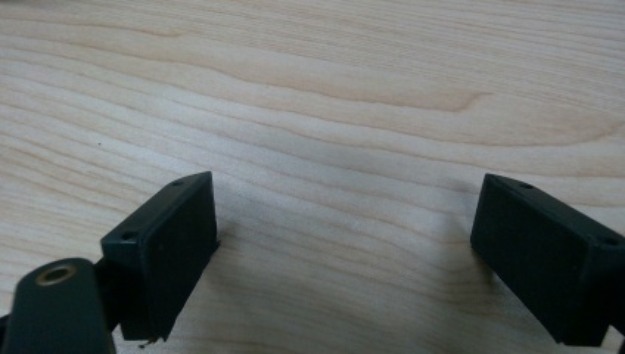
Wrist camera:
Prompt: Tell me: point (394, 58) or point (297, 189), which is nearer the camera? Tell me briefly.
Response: It's point (297, 189).

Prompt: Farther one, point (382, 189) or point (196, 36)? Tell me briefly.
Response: The more distant is point (196, 36).

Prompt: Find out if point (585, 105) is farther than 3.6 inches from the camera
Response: Yes.

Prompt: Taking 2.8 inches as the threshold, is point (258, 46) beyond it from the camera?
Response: Yes.

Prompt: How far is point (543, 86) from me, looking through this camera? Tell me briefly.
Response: 5.1 inches or so.

